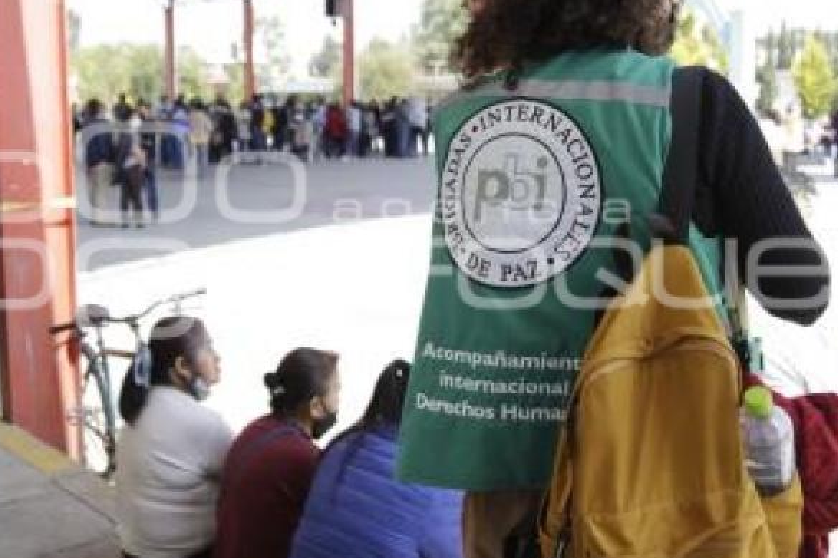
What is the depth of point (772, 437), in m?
1.324
